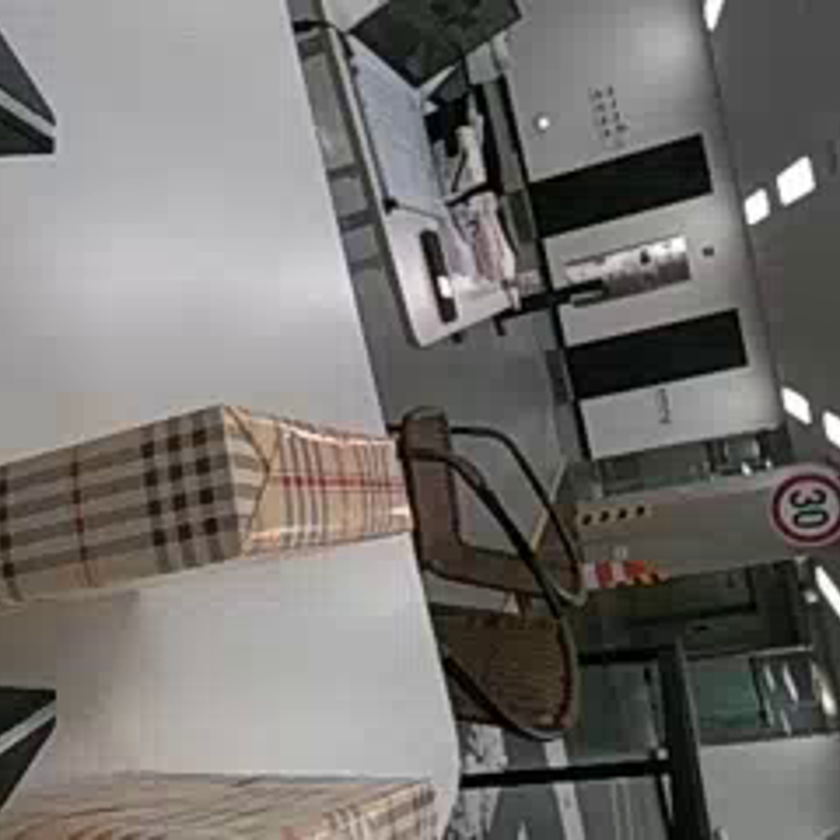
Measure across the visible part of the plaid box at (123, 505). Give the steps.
Physical size ≈ 3.0 cm
Edges: (110, 437), (137, 578)
Apparent size = √((137 - 110)² + (578 - 437)²) = 144 px
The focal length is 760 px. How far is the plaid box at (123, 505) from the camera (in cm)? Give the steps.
Depth = focal length × physical size / apparent size = 760 × 3.0 / 144 = 15.8 cm
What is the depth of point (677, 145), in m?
9.17
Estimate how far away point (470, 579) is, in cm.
188.4
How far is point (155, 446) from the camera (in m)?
0.15
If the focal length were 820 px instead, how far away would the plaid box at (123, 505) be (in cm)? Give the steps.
Depth = focal length × physical size / apparent size = 820 × 3.0 / 144 = 17.1 cm
